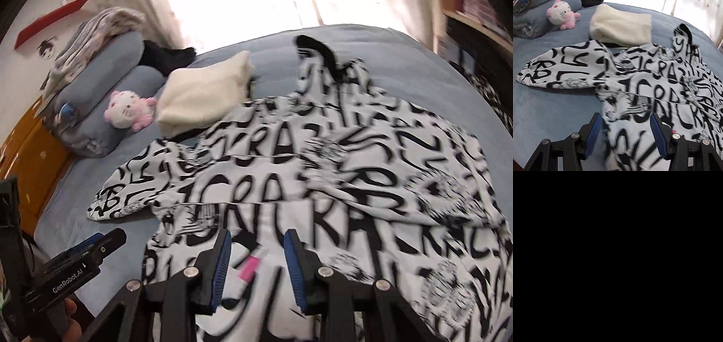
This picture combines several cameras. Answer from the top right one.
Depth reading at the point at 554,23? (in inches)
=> I'd estimate 15.6 inches.
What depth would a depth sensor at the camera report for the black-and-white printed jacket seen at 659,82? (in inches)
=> The camera is 11.7 inches from the black-and-white printed jacket seen at 659,82.
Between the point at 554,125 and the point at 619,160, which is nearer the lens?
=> Closer: the point at 619,160
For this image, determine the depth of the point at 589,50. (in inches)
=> It's 11.6 inches away.
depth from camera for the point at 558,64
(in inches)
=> Somewhere near 11.8 inches.
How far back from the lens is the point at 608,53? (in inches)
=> Somewhere near 11.9 inches.
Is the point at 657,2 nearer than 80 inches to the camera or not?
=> Yes.
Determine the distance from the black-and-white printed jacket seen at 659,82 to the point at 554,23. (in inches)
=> The distance is about 21.4 inches.
